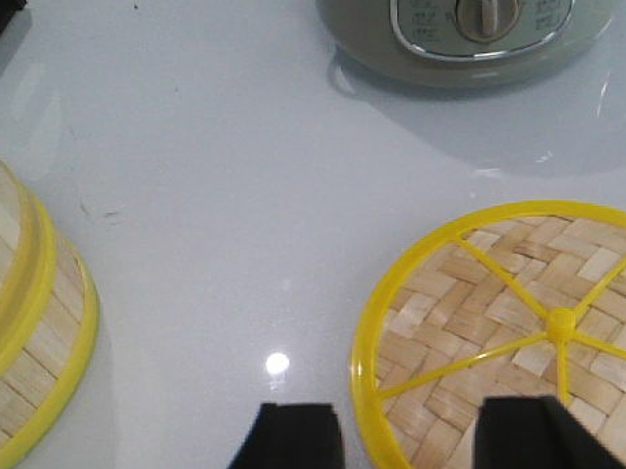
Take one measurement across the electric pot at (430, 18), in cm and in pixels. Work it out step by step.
Real size ≈ 21.1 cm
Opposite edges: (323, 19), (610, 19)
Apparent size = 610 - 323 = 287 px
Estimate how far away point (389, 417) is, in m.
0.336
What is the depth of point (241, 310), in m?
0.412
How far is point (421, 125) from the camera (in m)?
0.503
